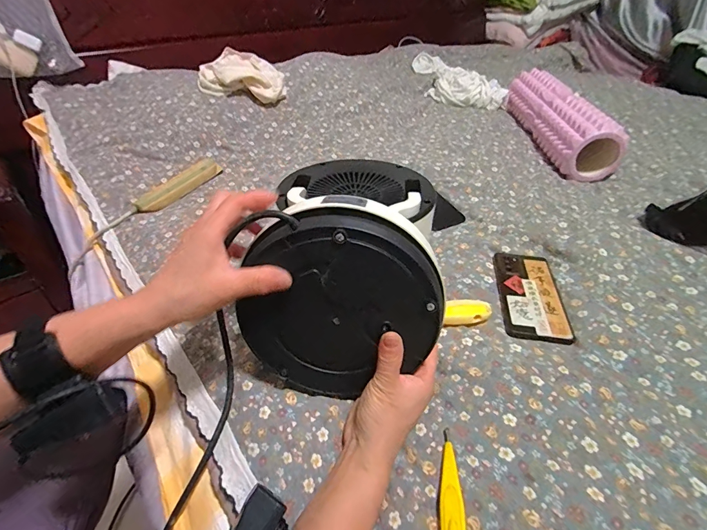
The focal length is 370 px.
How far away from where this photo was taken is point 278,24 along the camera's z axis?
4.094 feet

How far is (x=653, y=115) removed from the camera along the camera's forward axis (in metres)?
1.073

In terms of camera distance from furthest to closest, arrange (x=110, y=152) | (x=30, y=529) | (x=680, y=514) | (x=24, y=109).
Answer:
(x=24, y=109), (x=110, y=152), (x=30, y=529), (x=680, y=514)

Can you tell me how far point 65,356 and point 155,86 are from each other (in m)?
0.878

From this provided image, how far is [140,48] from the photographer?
3.492 feet

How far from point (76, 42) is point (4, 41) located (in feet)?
0.486

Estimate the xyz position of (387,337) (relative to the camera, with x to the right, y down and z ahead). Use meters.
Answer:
(0.031, 0.067, 0.342)

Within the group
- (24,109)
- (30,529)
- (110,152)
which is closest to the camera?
(30,529)

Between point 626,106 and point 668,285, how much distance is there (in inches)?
35.59

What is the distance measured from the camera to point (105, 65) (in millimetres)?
1022

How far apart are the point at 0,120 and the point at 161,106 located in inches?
19.30

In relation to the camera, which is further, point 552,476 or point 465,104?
point 465,104

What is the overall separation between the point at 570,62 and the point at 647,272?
4.366ft

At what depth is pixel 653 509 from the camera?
0.937 feet

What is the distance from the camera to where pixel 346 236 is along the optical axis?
0.304 m

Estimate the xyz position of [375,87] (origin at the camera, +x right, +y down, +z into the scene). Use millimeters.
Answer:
(62, -512, 1064)

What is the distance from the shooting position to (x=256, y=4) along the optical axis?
45.99 inches

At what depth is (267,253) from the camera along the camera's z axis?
1.037 ft

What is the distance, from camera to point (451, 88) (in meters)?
1.122

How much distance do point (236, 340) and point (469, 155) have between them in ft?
2.164

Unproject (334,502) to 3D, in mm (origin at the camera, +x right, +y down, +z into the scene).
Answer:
(-16, 199, 309)

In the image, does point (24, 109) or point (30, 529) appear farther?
point (24, 109)
